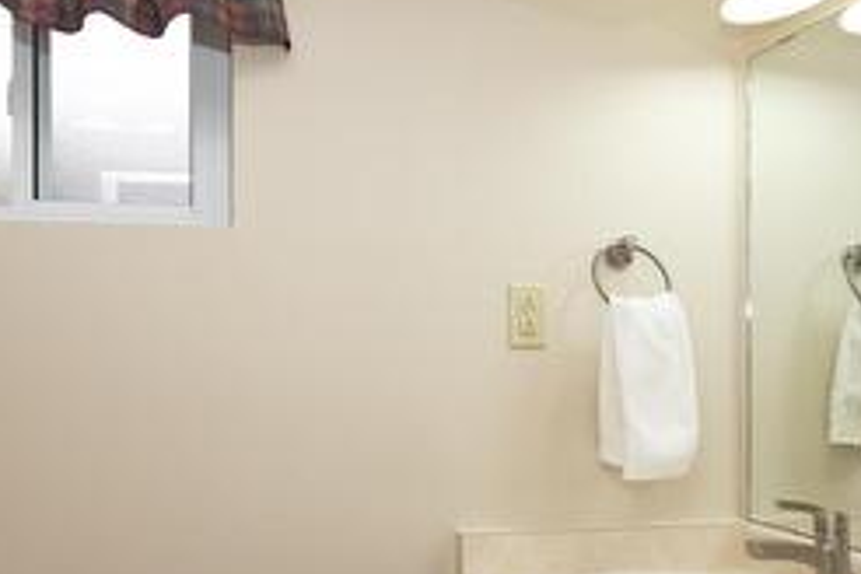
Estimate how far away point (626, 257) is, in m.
1.377
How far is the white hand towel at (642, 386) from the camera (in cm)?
128.7
